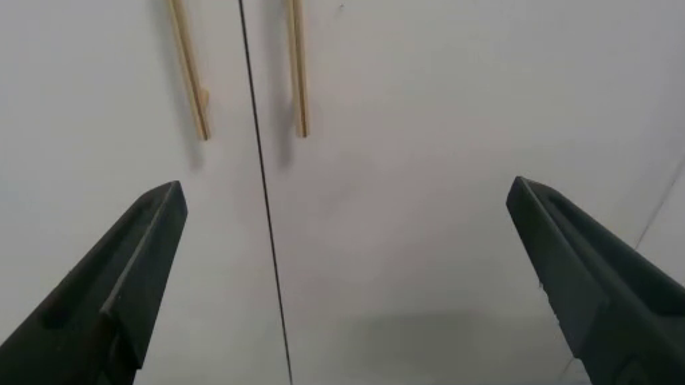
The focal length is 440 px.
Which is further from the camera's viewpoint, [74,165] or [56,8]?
[74,165]

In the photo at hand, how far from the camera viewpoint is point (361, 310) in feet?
1.781

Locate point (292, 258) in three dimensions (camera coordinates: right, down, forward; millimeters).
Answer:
(-56, 73, 475)

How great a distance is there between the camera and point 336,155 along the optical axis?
0.398 m

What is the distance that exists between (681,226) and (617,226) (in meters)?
0.080

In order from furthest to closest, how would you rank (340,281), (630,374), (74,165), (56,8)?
(340,281), (74,165), (56,8), (630,374)

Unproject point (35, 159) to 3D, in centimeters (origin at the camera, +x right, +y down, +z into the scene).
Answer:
(-26.9, -2.9, 36.6)

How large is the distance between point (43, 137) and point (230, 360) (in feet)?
1.234

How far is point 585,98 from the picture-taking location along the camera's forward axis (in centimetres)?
38.8

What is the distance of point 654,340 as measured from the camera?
0.077 metres

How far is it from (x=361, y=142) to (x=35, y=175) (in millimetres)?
295

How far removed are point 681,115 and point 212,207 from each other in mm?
440

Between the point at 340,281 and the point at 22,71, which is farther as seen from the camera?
the point at 340,281

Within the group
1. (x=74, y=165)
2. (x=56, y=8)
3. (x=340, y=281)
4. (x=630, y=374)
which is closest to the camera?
(x=630, y=374)

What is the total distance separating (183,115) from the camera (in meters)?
0.359

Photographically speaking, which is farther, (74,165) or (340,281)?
(340,281)

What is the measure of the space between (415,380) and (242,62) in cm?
53.7

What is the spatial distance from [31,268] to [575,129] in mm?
560

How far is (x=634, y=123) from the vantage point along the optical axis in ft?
1.346

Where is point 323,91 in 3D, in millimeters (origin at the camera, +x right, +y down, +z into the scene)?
(-17, -82, 360)

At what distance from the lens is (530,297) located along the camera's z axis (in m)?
0.553

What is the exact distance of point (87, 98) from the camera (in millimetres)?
339

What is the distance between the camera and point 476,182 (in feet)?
1.419
